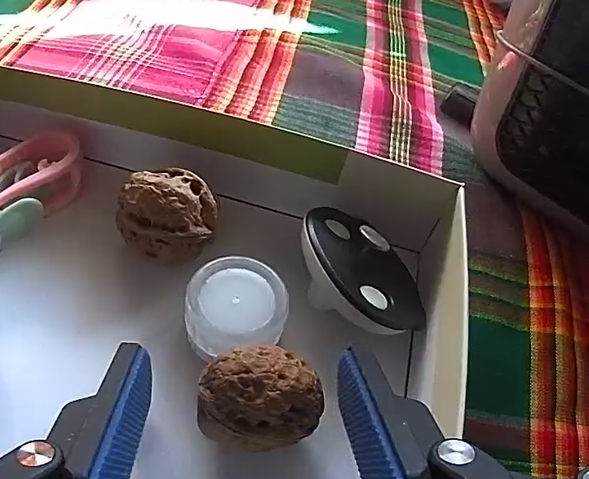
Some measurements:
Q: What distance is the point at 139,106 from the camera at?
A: 15.0 cm.
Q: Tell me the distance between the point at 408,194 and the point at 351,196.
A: 1.8 cm.
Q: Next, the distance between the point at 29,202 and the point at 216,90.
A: 10.3 cm.
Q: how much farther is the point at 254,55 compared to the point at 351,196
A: 8.0 cm.
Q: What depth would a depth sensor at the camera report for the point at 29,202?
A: 14.1 cm.
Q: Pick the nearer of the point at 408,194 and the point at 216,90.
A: The point at 408,194.
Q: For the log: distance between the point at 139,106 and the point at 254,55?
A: 10.5 cm.
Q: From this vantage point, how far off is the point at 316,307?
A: 15.1 cm.
